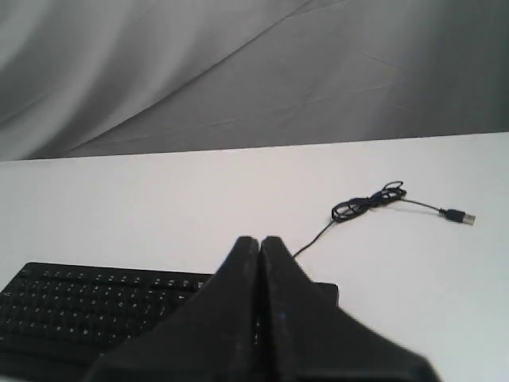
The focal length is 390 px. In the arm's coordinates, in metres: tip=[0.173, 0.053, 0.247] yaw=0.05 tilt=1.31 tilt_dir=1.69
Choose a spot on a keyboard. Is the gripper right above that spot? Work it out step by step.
Keyboard: at (66, 314)
Going straight down, the gripper lands: below the picture
Gap right in the picture ~ -0.276 m
Gap up in the picture ~ 0.203 m
Picture right, in the arm's axes = (cos(yaw), sin(yaw)) = (cos(0.05), sin(0.05)) = (0.999, 0.050)
Picture up, in the arm's axes = (-sin(yaw), cos(yaw)) = (-0.050, 0.999)
Move = gap right * picture right + gap up * picture up = -0.276 * (0.999, 0.050) + 0.203 * (-0.050, 0.999) = (-0.286, 0.189) m
Target = tip + move = (0.173, 0.053) + (-0.286, 0.189) = (-0.113, 0.242) m
Length of the move = sqrt((-0.286)**2 + 0.189**2) = 0.343 m
Lined up (within 0.02 m)? 0.343 >= 0.02, so no
